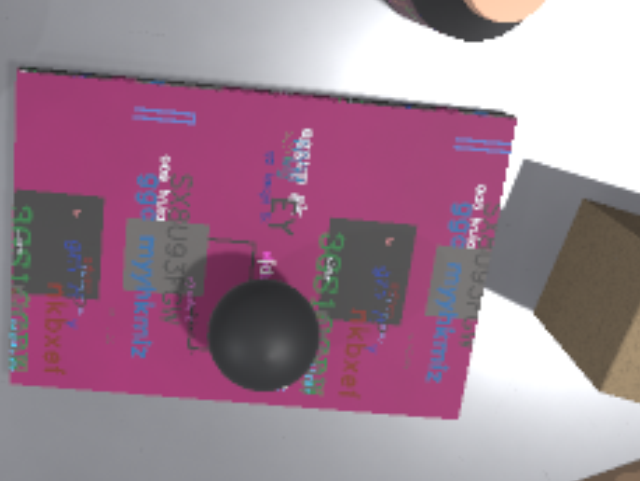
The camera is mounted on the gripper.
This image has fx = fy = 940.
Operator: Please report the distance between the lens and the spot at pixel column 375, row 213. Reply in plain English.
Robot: The spot at pixel column 375, row 213 is at a depth of 49 centimeters.
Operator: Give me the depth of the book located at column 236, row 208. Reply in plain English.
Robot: The distance between the lens and the book located at column 236, row 208 is 48 centimeters.
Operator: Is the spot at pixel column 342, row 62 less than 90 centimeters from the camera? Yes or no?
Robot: yes
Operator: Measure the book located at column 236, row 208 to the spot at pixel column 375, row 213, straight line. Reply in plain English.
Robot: The direct distance between the book located at column 236, row 208 and the spot at pixel column 375, row 213 works out to 7 centimeters.
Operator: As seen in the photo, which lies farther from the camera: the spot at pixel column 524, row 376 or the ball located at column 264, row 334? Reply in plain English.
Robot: Between the ball located at column 264, row 334 and the spot at pixel column 524, row 376, the one that lies farther from the camera is the spot at pixel column 524, row 376.
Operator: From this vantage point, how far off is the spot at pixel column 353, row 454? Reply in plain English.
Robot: Looking through the camera, the spot at pixel column 353, row 454 is about 54 centimeters away.
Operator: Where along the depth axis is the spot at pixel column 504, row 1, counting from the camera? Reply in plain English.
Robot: From the viewpoint of this photo, the spot at pixel column 504, row 1 is 34 centimeters away.
